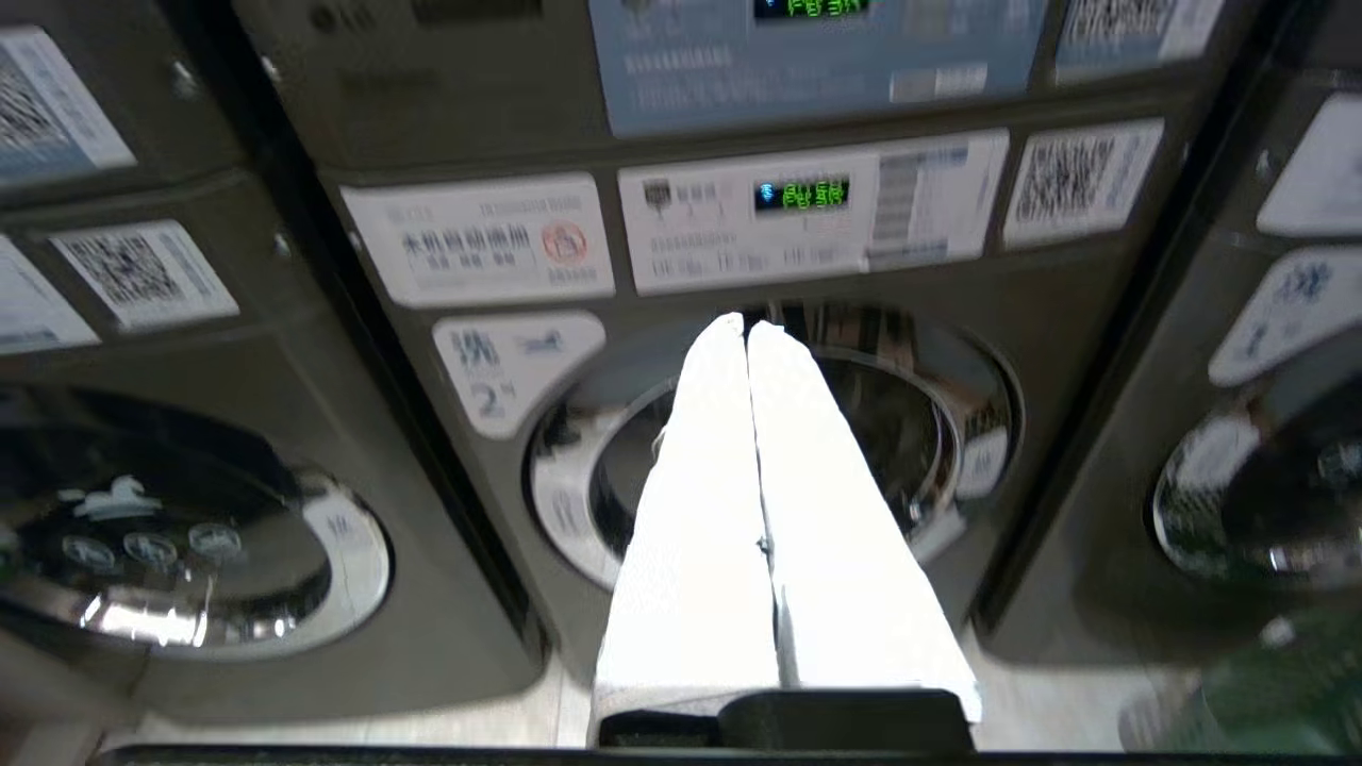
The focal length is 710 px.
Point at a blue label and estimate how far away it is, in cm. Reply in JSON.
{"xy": [711, 62], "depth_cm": 44.0}
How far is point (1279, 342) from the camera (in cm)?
63.6
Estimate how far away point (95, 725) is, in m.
1.192
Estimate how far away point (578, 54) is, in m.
0.434
